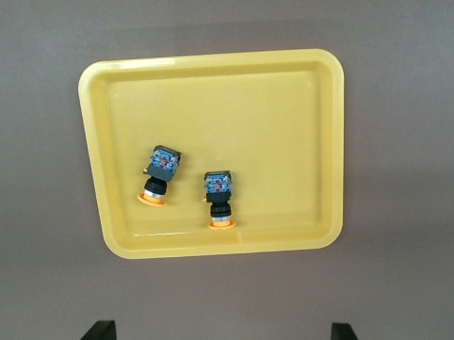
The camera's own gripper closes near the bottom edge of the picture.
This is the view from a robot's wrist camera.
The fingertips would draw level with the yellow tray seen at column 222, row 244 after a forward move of 0.347 meters.
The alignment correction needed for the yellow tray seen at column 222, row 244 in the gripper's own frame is 0.027 meters left and 0.045 meters down.
